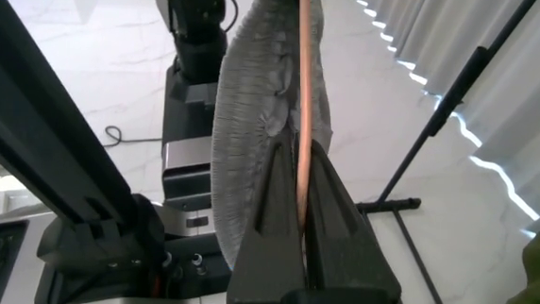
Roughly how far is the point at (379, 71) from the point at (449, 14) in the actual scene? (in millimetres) approx 487 millimetres
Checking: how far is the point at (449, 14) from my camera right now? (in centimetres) It's 164.5 centimetres away.
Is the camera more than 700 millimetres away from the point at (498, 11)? yep
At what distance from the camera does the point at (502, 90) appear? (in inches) The depth is 57.5 inches.
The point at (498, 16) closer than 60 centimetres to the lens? nope
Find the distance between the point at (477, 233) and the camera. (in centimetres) 125.7 centimetres from the camera.
